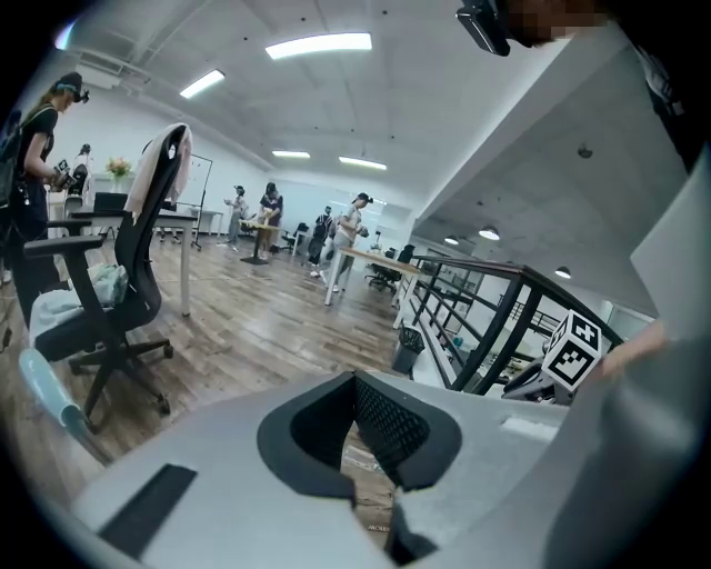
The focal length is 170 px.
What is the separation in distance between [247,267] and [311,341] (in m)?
2.047

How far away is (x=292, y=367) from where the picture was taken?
0.990m

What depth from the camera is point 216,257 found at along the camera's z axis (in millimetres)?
2475

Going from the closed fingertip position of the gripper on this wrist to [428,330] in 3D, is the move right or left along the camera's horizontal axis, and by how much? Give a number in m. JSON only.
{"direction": "right", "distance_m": 0.788}

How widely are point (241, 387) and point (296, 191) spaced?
236.39 inches

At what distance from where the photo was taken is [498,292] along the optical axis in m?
6.454

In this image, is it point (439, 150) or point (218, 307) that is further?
point (439, 150)

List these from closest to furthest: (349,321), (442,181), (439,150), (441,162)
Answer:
(349,321) → (442,181) → (439,150) → (441,162)

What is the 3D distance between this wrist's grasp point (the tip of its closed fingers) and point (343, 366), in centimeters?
117.1

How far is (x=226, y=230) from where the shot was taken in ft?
14.934

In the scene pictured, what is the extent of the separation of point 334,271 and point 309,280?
41.87 inches

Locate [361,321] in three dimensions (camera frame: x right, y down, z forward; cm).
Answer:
(8.9, 41.5, 195.4)

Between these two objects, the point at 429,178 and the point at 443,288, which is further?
the point at 443,288

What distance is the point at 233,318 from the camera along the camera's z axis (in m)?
1.220

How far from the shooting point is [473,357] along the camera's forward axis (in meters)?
0.724

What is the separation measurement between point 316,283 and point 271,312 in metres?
1.329

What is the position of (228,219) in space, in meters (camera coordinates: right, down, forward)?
(-4.051, -2.170, 4.479)

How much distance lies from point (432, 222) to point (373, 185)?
3.180 m

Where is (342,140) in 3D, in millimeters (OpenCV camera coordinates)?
(-322, -4167, 3903)

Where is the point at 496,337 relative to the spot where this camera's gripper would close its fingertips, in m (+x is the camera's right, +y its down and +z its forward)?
(0.678, 0.192, 0.544)

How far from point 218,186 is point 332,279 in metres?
5.019

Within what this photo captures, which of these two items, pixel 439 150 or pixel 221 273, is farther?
pixel 439 150

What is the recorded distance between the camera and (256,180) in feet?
15.993

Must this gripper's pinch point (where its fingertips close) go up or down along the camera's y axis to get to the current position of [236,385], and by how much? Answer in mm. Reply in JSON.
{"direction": "down", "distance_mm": 469}

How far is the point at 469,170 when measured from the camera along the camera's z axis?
1.588 meters

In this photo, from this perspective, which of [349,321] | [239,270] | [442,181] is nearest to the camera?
[349,321]

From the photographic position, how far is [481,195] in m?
3.652
